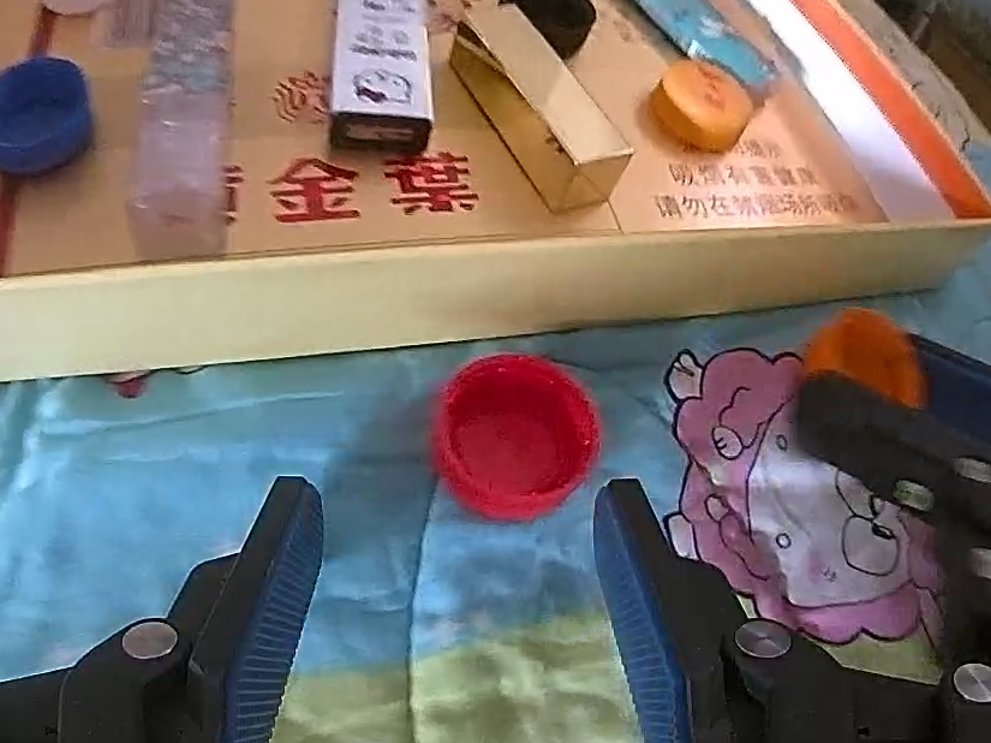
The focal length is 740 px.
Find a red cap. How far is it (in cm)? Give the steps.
Pixel: (513, 433)
Edge pixels: (454, 376), (570, 492)
Size in pixels = sqrt((570 - 454)^2 + (492 - 376)^2) = 164 px
Physical size: about 3.1 cm
Depth = focal length * physical size / size in pixels = 740 * 3.1 / 164 = 14.0 cm
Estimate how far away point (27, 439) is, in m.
0.12
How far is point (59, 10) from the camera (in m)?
0.18
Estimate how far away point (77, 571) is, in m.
0.11
